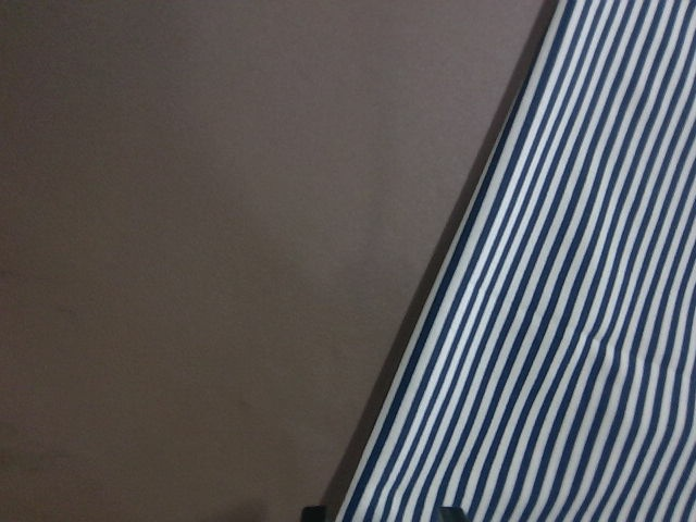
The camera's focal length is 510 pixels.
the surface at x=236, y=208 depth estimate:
0.172m
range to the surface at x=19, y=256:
0.160m
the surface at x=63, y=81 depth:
0.162m
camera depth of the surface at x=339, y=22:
0.178m
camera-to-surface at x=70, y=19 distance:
0.162m
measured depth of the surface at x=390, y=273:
0.182m
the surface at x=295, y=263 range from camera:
0.176m
